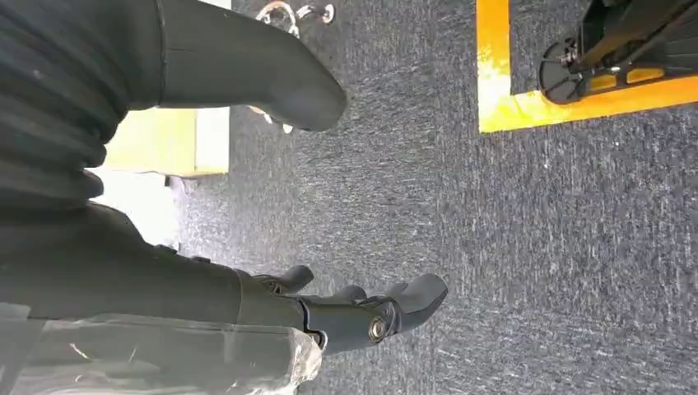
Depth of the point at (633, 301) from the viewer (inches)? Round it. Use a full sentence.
From the viewpoint of this photo, the point at (633, 301) is 19 in away.
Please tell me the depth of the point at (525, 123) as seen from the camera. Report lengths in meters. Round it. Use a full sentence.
The point at (525, 123) lies at roughly 0.58 m from the camera.
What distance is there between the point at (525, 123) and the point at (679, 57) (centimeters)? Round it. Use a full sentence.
The real-world distance between the point at (525, 123) and the point at (679, 57) is approximately 19 cm.
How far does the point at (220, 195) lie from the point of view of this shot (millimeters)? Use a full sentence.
The point at (220, 195) is at a depth of 1319 mm.
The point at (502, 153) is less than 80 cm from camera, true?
yes
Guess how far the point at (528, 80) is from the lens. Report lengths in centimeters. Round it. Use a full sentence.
The estimated depth of the point at (528, 80) from the camera is 57 cm.
